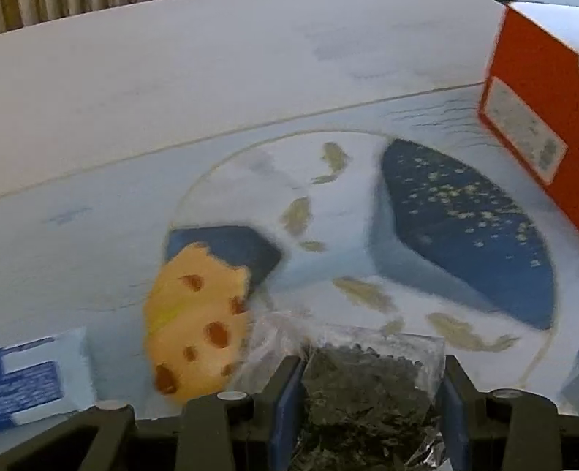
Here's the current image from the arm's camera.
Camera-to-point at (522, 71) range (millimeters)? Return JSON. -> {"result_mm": 386}
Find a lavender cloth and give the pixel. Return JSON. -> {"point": null}
